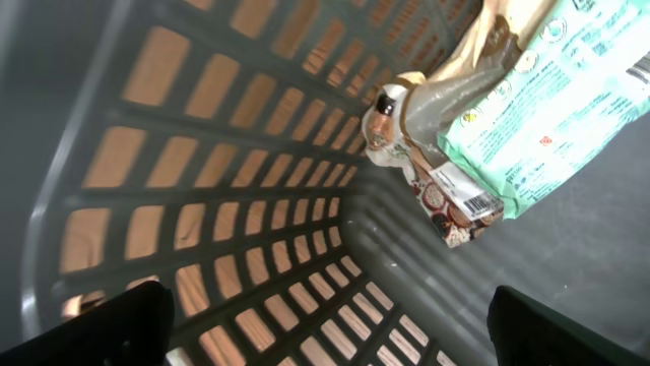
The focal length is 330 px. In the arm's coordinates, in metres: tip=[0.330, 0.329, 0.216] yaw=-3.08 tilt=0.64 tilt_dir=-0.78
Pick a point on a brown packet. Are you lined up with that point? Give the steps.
Brown packet: at (451, 202)
Spot straight below the gripper: (429, 227)
Gap right in the image ~ 0.018 m
Gap up in the image ~ 0.022 m
Image right, in the arm's axes = (cos(yaw), sin(yaw)) = (cos(-3.08), sin(-3.08)) = (-0.998, -0.062)
Image up, in the arm's axes = (-sin(yaw), cos(yaw)) = (0.062, -0.998)
Move = gap right * image right + gap up * image up = 0.018 * (-0.998, -0.062) + 0.022 * (0.062, -0.998) = (-0.017, -0.023) m
Target = tip + move = (0.330, 0.329) + (-0.017, -0.023) = (0.313, 0.306) m
Distance to move = sqrt((-0.017)**2 + (-0.023)**2) = 0.029 m
Lined up (within 0.02 m)? 0.029 >= 0.02, so no
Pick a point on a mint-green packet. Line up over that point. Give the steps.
Mint-green packet: at (547, 90)
Spot straight below the gripper: (429, 227)
Gap right in the image ~ 0.071 m
Gap up in the image ~ 0.087 m
Image right, in the arm's axes = (cos(yaw), sin(yaw)) = (cos(-3.08), sin(-3.08)) = (-0.998, -0.062)
Image up, in the arm's axes = (-sin(yaw), cos(yaw)) = (0.062, -0.998)
Move = gap right * image right + gap up * image up = 0.071 * (-0.998, -0.062) + 0.087 * (0.062, -0.998) = (-0.065, -0.091) m
Target = tip + move = (0.330, 0.329) + (-0.065, -0.091) = (0.265, 0.238) m
Distance to move = sqrt((-0.065)**2 + (-0.091)**2) = 0.112 m
Lined up before the move (within 0.02 m)? 0.112 >= 0.02, so no
